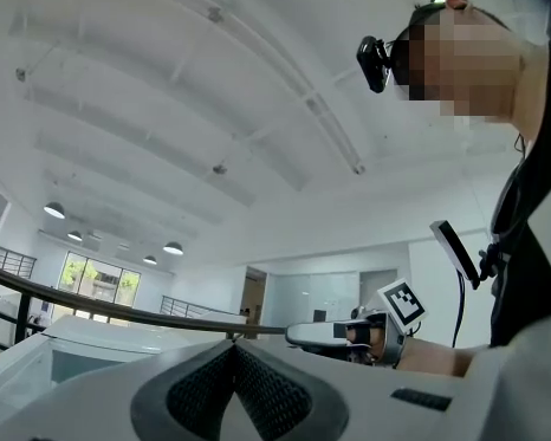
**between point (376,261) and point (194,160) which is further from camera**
Point (376,261) is deeper.

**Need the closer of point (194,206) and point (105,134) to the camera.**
Closer: point (105,134)

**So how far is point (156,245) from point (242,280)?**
roughly 15.2 ft

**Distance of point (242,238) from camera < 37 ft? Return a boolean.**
true

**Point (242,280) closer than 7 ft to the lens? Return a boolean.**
false

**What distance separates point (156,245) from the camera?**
Around 22.1 ft.

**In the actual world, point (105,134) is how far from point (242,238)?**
roughly 13.9 ft

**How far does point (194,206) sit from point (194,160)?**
That's roughly 6.3 ft.

